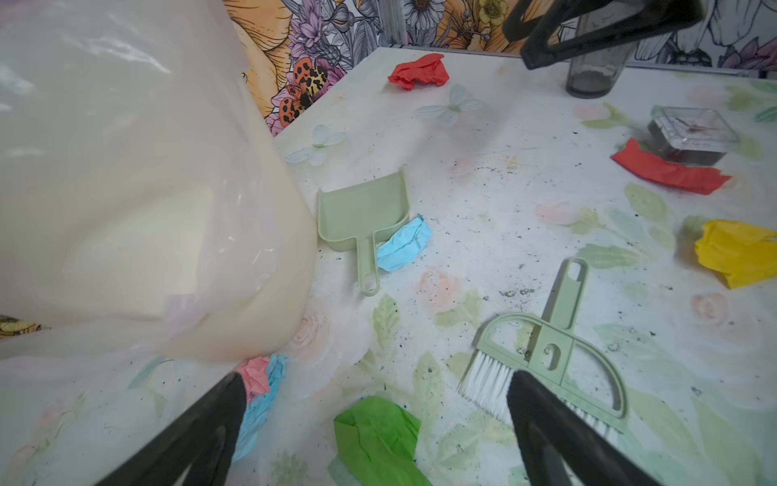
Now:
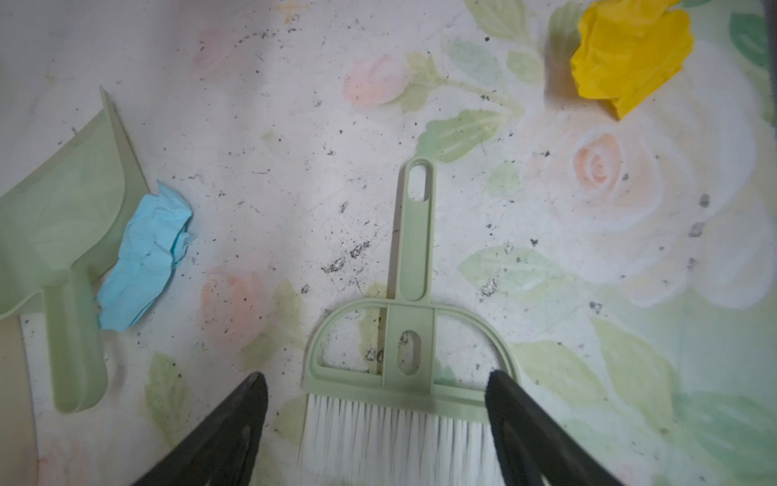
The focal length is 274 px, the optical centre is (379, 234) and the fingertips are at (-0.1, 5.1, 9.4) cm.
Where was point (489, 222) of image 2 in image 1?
[621, 311]
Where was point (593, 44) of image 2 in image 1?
[712, 239]
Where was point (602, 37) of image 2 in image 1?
[719, 238]
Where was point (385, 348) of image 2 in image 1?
[534, 347]
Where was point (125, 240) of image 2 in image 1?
[397, 233]
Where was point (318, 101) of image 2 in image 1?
[517, 210]
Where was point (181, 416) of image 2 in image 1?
[390, 332]
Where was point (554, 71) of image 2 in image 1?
[682, 246]
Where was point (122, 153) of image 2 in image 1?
[402, 195]
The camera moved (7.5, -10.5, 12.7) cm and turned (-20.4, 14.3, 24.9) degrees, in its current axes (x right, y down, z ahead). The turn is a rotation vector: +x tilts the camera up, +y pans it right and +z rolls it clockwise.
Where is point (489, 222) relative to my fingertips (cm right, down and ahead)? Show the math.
Match in image 1: (621, 311)
Lens distortion: small, but non-square pixels can throw off triangulation
Depth ~ 15.1 cm
Right of the camera = (x - centre x) * depth / focal length = (489 - 379) * 15.1 / 274 = 6.1 cm
Down from the camera = (y - centre y) * depth / focal length = (222 - 234) * 15.1 / 274 = -0.7 cm
From the fingertips = (right, down, depth) - fingertips = (6.1, -0.7, 15.1) - (-0.1, 5.1, 9.4) = (6.2, -5.8, 5.7) cm
Between the fingers? no
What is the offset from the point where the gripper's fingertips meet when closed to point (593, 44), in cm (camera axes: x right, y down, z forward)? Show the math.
Match in image 1: (712, 239)
Lens distortion: small
Corrected for the turn = (712, 239) rotated by (20.4, -14.3, -24.9) degrees = (568, 33)
Shift in x = 568 - 593 = -25 px
Pixels from centre = 568 - 379 = 189 px
Depth = (focal length * move right - pixels from centre * move ahead) / shift = (274 * 7.5 - 189 * 12.7) / (-25) = (2055 - 2400.3) / (-25) = -345.3 / (-25) = 13.8 cm
Right of the camera ~ 10.9 cm
Down from the camera ~ -8.9 cm
From the fingertips = (right, down, depth) - fingertips = (10.9, -8.9, 13.8) - (-0.1, 5.1, 9.4) = (11.0, -14.0, 4.4) cm
Between the fingers? no
